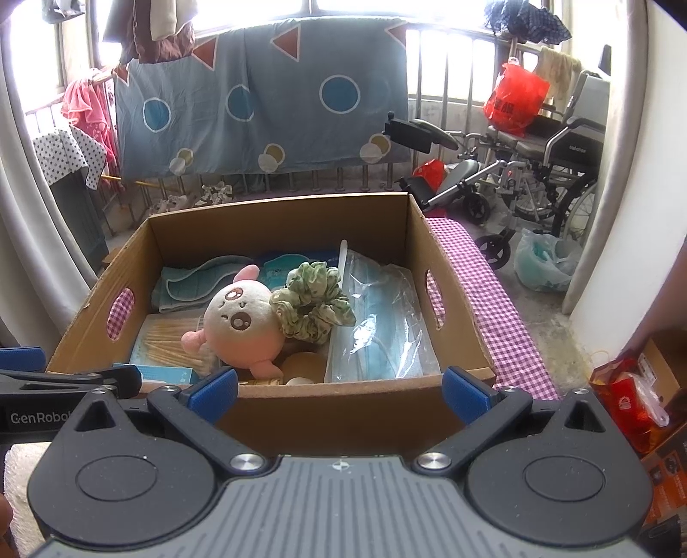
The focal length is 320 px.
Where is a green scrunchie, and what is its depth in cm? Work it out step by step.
Pixel: (315, 303)
Endpoints: (295, 268), (328, 340)
Size in pixels = √((328 − 295)² + (340 − 268)²) = 79 px
Actual size ≈ 8.2 cm
Depth = focal length × actual size / size in pixels = 320 × 8.2 / 79 = 33.2 cm
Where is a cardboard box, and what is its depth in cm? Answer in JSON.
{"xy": [343, 412], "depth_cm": 19.9}
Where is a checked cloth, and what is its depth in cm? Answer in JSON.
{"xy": [493, 309], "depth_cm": 39.0}
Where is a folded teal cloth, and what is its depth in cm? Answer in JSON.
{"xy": [188, 283], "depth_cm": 39.3}
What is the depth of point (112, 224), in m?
1.544
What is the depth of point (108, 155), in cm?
145.0
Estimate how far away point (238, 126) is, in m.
1.456
